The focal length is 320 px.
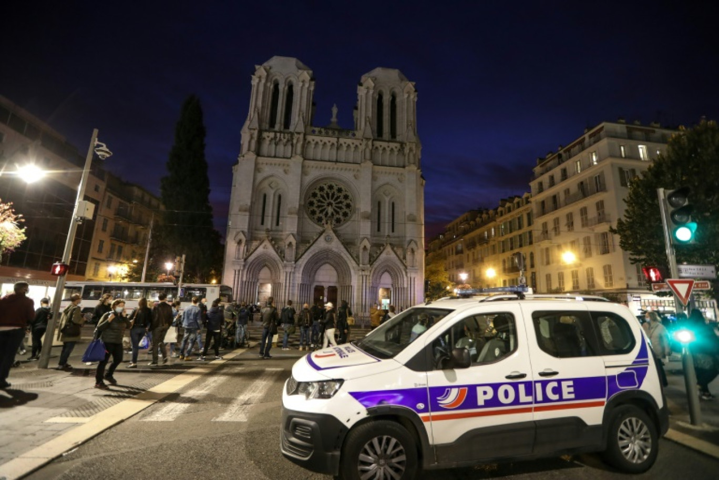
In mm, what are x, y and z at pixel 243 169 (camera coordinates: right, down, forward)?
(-10190, -6142, 28078)

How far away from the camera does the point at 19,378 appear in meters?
6.75

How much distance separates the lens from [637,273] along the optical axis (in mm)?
22609

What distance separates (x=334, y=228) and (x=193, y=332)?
66.2 ft

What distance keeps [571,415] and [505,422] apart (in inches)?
29.2

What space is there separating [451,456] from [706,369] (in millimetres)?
6257

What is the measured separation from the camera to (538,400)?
3.13 metres

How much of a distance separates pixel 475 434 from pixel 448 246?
51379 millimetres

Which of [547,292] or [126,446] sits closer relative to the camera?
[126,446]

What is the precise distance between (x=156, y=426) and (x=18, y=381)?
4570mm

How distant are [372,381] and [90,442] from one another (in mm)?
3617

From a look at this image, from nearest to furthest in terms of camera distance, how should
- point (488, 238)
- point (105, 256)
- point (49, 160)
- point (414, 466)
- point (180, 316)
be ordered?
point (414, 466) → point (180, 316) → point (49, 160) → point (105, 256) → point (488, 238)

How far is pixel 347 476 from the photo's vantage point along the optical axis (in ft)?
9.03

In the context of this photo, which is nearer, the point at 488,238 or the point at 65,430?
the point at 65,430

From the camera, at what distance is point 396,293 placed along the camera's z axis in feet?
90.6

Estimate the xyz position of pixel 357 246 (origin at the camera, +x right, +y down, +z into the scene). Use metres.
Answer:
(-0.16, 0.58, 28.42)

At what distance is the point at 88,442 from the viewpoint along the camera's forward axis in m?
3.80

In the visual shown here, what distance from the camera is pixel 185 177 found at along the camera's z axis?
31.5 meters

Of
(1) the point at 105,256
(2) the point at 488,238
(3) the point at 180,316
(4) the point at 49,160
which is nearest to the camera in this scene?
(3) the point at 180,316

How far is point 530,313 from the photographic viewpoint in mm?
3416

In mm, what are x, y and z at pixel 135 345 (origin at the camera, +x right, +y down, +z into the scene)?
(-5733, 2695, 8203)

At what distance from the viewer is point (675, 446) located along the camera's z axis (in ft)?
13.4

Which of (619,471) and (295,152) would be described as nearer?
(619,471)
